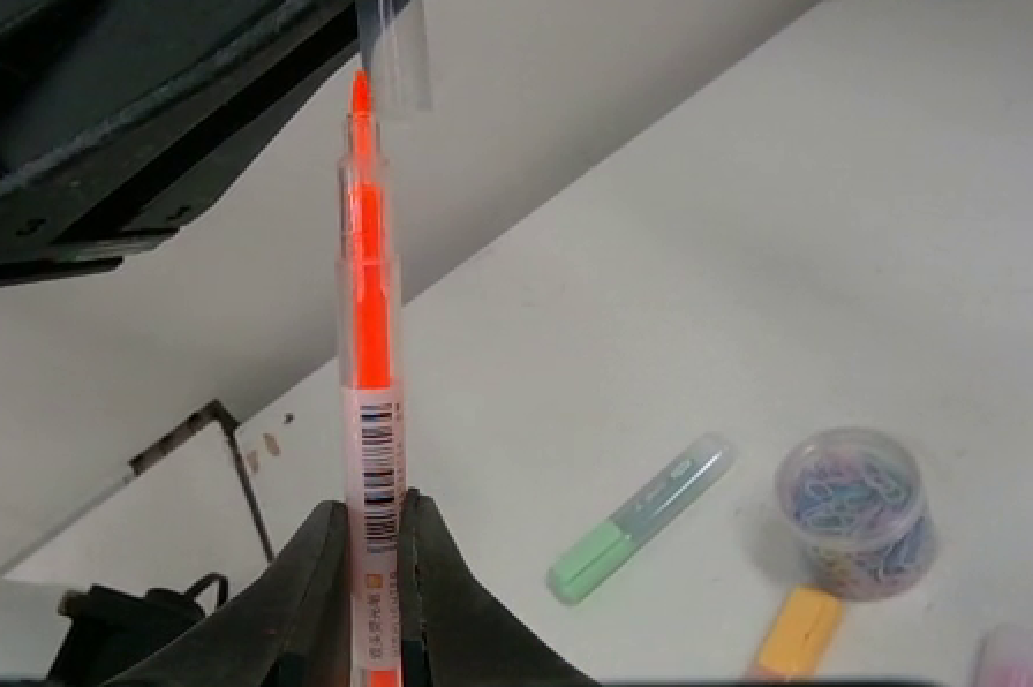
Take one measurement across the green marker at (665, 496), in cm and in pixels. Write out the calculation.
Actual span ≈ 12.2 cm
Opposite edges: (554, 593), (728, 442)
Span in pixels = √((728 - 554)² + (593 - 442)²) = 230 px
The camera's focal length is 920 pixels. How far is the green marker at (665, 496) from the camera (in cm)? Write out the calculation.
Depth = focal length × actual span / span in pixels = 920 × 12.2 / 230 = 48.8 cm
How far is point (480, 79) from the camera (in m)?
0.678
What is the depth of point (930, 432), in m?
0.436
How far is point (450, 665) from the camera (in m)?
0.082
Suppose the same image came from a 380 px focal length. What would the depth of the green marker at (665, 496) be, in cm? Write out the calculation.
Depth = focal length × actual span / span in pixels = 380 × 12.2 / 230 = 20.2 cm
